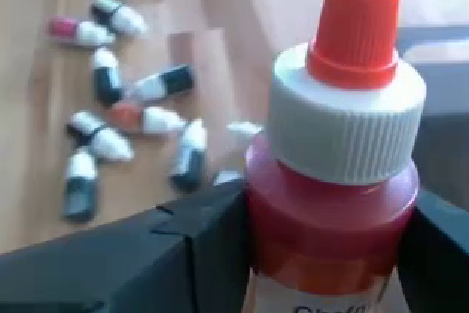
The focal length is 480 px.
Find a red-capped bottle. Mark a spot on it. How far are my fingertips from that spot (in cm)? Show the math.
Where the fingertips would meet: pixel (327, 198), depth ≈ 10.9 cm
Red-capped bottle: pixel (329, 167), depth ≈ 7.8 cm
Ahead = object depth - fingertip depth = 7.8 - 10.9 = -3.1 cm
Right of the fingertips ≈ -0.3 cm
Down from the fingertips ≈ -1.0 cm
Straight-line distance = sqrt(ahead^2 + right^2 + down^2) = sqrt((-3.1)^2 + (-0.3)^2 + (-1.0)^2) = 3.3 cm
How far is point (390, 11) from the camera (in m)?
0.072
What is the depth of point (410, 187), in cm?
8.8
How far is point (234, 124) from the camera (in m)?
0.327
